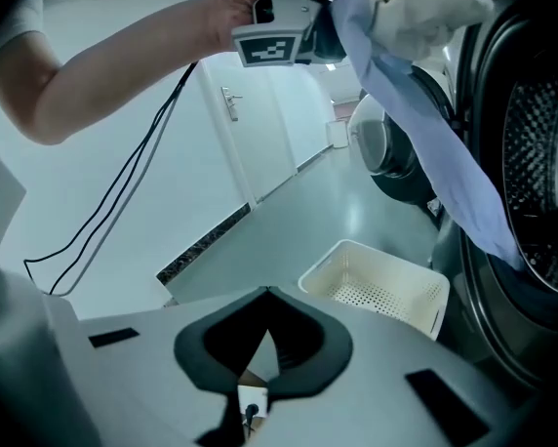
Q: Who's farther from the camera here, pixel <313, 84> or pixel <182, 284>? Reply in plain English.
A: Given pixel <313, 84> and pixel <182, 284>, the farther one from the lens is pixel <313, 84>.
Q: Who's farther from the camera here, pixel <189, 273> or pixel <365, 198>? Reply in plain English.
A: Given pixel <189, 273> and pixel <365, 198>, the farther one from the lens is pixel <365, 198>.
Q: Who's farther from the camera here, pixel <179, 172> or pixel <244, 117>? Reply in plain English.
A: Given pixel <179, 172> and pixel <244, 117>, the farther one from the lens is pixel <244, 117>.
